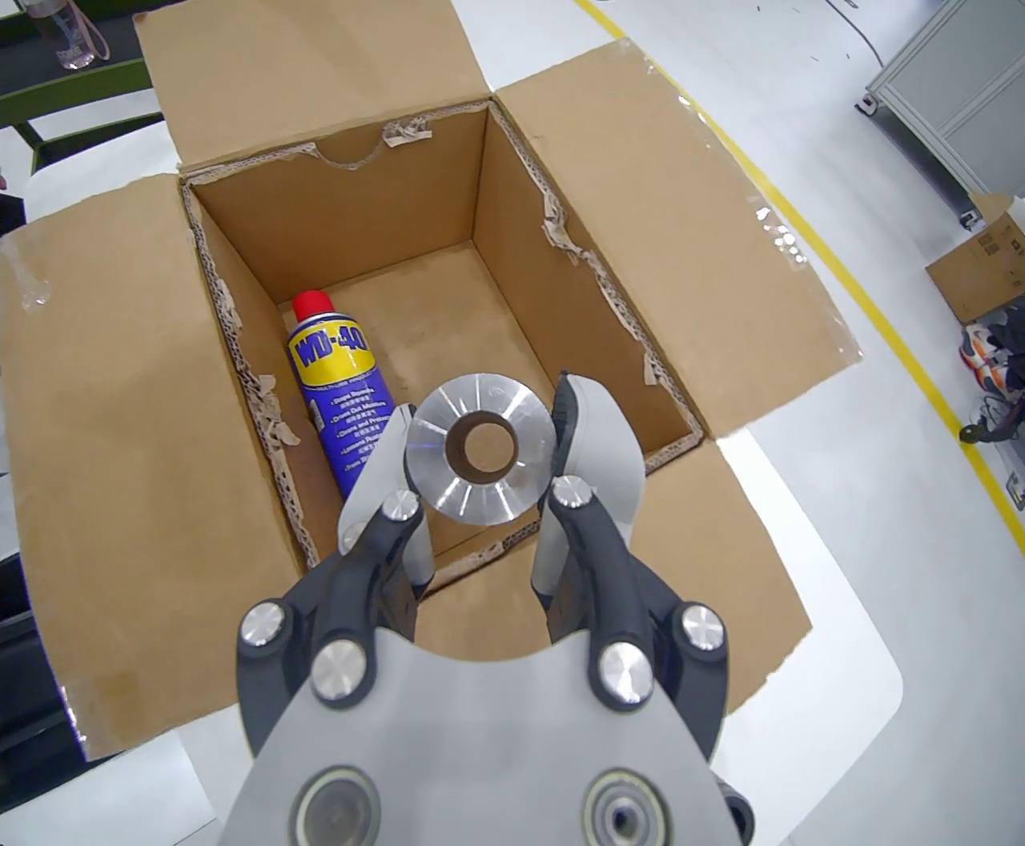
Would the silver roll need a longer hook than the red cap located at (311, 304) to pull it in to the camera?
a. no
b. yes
a.
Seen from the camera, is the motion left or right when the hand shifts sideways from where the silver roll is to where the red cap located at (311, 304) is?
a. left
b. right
a.
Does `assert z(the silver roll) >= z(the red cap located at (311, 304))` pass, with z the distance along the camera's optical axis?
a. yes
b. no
b.
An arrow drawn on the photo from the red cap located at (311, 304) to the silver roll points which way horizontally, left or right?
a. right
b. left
a.
